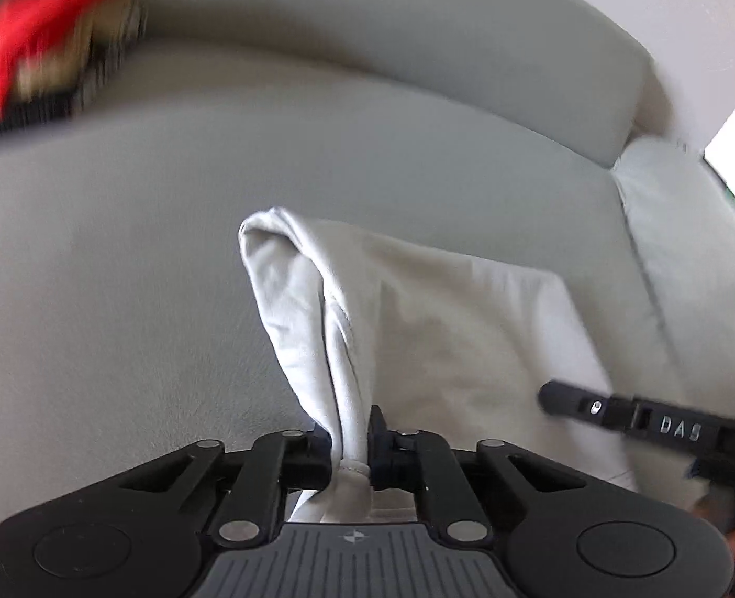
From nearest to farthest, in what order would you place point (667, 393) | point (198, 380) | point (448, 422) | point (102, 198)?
point (198, 380), point (448, 422), point (102, 198), point (667, 393)

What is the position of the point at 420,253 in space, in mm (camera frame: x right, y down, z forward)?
(27, -23, 198)

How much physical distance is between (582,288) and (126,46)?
0.53 metres

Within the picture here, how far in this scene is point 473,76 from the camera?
42.9 cm

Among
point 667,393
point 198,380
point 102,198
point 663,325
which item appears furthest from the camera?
point 663,325

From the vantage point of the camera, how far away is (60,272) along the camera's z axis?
0.488ft

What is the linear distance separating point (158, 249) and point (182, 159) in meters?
0.08

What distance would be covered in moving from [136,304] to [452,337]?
14.6cm

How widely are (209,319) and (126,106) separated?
230mm

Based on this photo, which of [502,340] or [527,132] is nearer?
[502,340]

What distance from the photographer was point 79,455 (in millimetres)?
105

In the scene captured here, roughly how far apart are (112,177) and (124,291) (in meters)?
0.10

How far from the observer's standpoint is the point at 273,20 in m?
0.38

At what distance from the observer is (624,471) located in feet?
0.55

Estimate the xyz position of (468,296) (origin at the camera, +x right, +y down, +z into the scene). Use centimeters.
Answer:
(5.3, -0.2, 19.9)

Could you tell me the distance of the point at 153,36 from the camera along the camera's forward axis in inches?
14.30

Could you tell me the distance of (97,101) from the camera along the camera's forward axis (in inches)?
9.64

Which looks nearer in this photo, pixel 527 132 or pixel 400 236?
pixel 400 236

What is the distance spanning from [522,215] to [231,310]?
23.3 centimetres

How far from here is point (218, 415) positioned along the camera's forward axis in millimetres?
132

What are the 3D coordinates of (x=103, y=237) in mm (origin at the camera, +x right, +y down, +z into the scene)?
(-137, -34, 169)

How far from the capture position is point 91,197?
0.18 m

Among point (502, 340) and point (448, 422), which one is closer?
point (448, 422)
